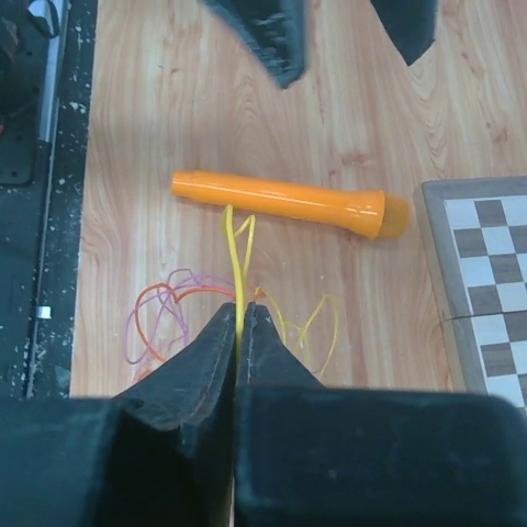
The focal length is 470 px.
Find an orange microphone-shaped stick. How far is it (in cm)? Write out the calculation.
Location: (369, 213)
Opposite edges: (172, 192), (409, 218)
Apparent size = √((409 - 172)² + (218 - 192)²) = 238 px
Physical size ≈ 23.2 cm
Depth = focal length × physical size / apparent size = 470 × 23.2 / 238 = 45.8 cm
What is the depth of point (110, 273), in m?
0.450
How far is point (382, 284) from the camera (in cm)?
47.7
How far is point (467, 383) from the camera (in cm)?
43.4
